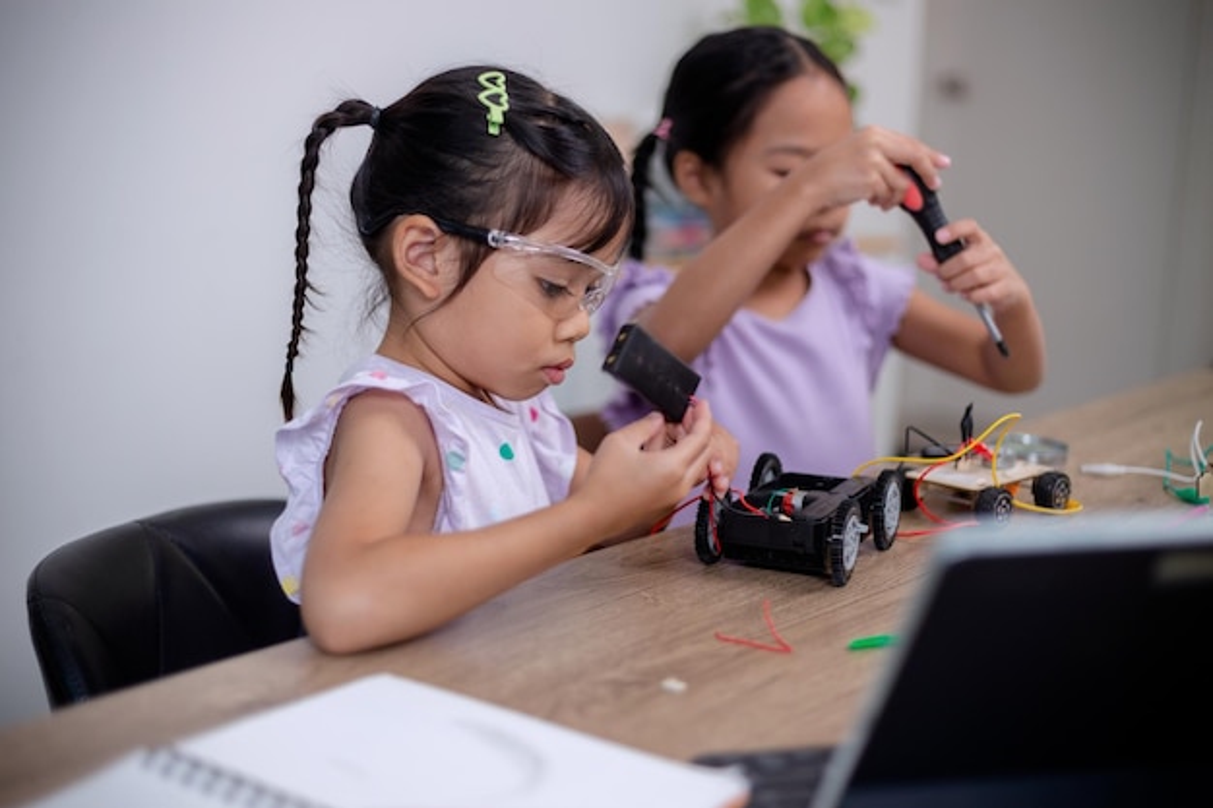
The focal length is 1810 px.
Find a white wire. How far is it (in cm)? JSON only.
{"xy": [1134, 471], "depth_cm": 157.2}
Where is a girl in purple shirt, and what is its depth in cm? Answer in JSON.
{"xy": [801, 260], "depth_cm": 181.2}
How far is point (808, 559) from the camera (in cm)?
128.0
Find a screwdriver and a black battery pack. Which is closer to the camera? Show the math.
Screwdriver: at (929, 227), depth: about 159.9 cm
Black battery pack: at (652, 371), depth: about 135.0 cm
Comparison: 135.0 < 159.9
Closer: black battery pack
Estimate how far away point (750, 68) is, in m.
1.74
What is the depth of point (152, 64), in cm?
189.3
